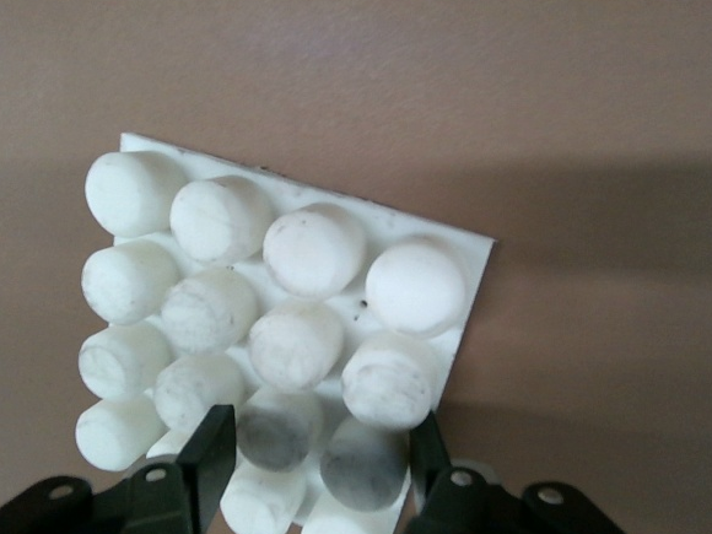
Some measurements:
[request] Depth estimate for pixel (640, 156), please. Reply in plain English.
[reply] Roughly 12.4cm from the viewpoint.
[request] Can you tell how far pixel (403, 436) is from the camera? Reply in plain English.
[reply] Roughly 14.9cm from the viewpoint.
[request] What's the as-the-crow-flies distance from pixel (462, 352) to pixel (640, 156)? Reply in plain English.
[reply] Somewhere around 7.5cm.
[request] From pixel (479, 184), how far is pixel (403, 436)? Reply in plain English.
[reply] About 8.1cm.
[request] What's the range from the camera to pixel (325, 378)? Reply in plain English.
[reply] 16.1cm.
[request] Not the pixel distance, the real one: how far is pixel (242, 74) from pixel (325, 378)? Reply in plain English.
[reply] Just about 10.3cm.
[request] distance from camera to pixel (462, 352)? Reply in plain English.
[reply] The depth is 15.2cm.
